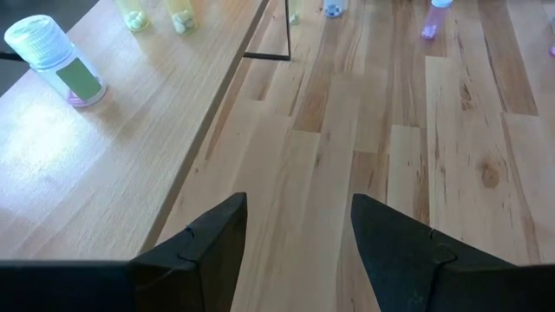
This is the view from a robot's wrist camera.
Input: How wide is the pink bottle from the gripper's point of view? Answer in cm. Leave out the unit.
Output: 3.1
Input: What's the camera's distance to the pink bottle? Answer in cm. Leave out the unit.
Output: 19.4
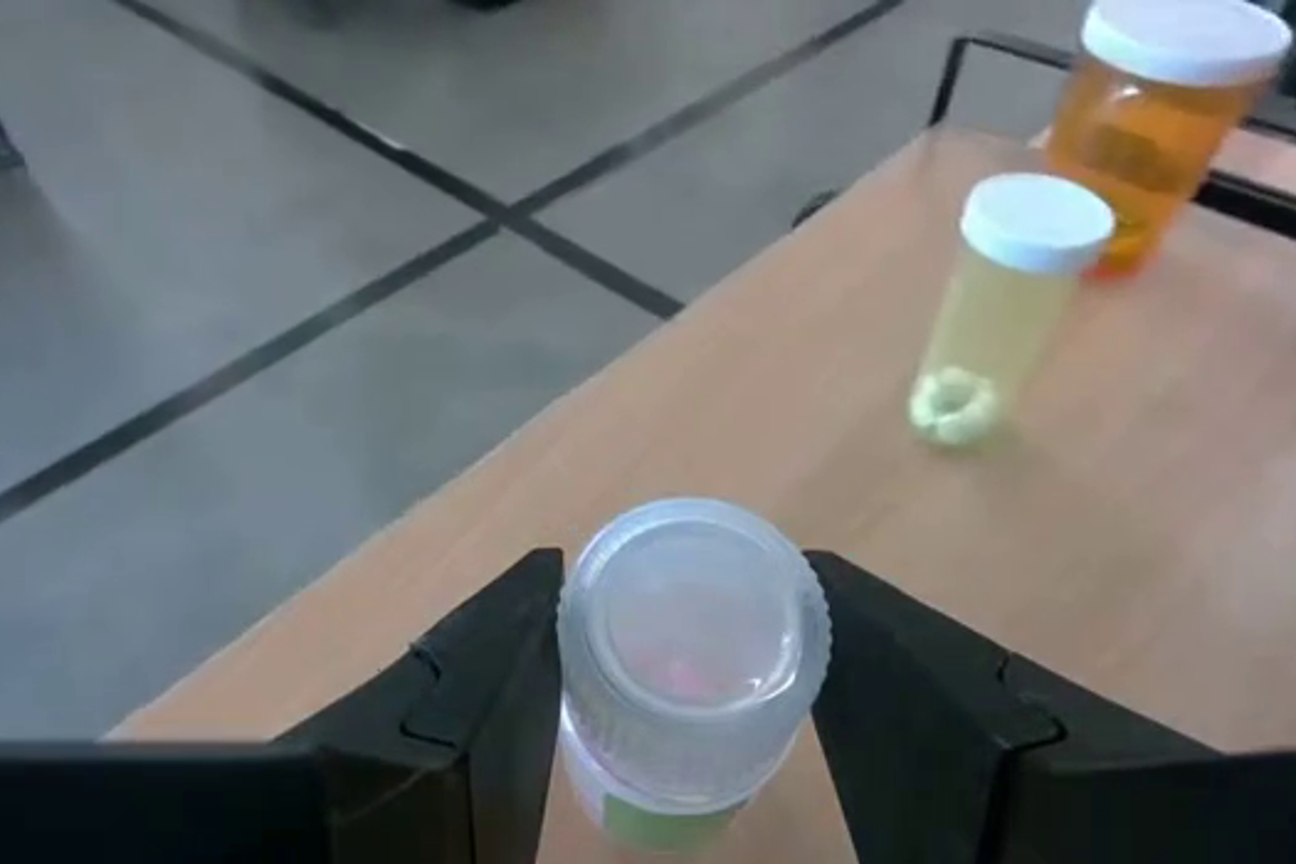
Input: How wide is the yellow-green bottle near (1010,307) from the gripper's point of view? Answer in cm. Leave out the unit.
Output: 2.5
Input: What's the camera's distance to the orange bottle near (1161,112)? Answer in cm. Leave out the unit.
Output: 19.8
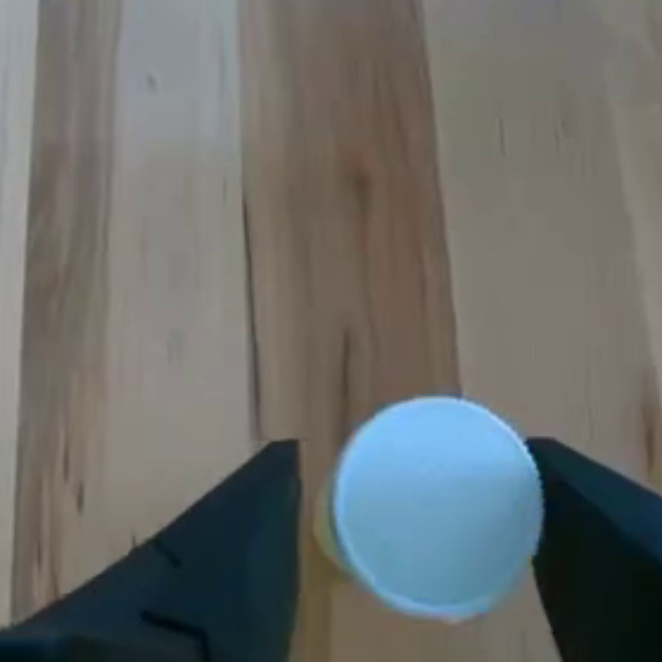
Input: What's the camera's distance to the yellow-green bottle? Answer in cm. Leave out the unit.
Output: 9.2
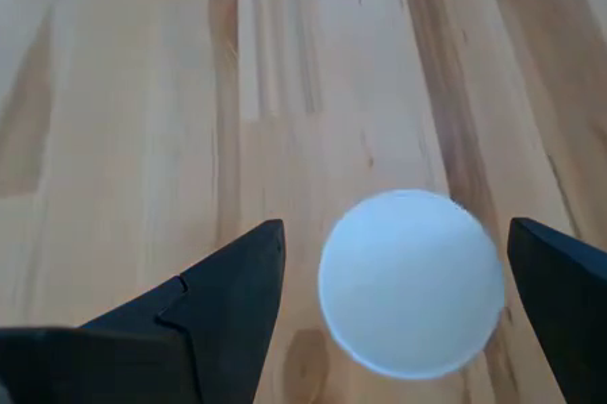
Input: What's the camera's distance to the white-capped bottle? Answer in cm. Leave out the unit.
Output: 10.5
